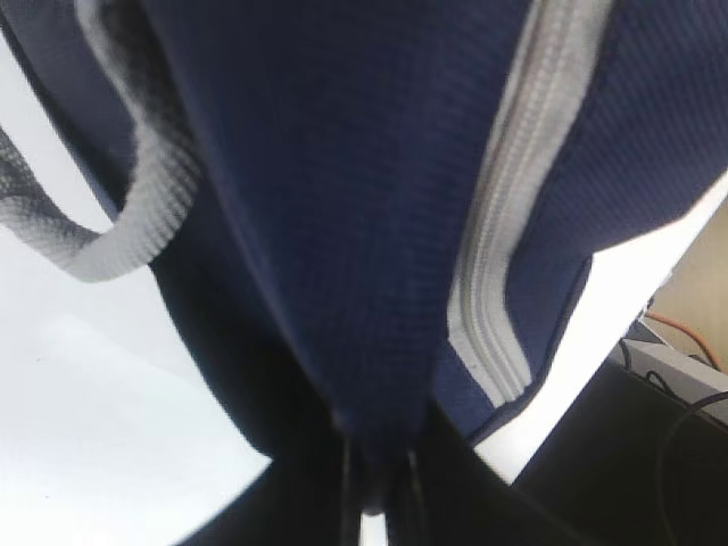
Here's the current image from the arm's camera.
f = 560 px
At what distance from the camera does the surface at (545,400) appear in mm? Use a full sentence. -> The z-distance from the camera to the surface at (545,400) is 281mm.
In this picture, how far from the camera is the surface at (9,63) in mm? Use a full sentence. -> The estimated depth of the surface at (9,63) from the camera is 274mm.
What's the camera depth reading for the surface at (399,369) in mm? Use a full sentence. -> From the viewpoint of this photo, the surface at (399,369) is 93mm away.
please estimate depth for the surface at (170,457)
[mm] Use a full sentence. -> The depth of the surface at (170,457) is 263mm.
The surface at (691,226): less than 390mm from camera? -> yep
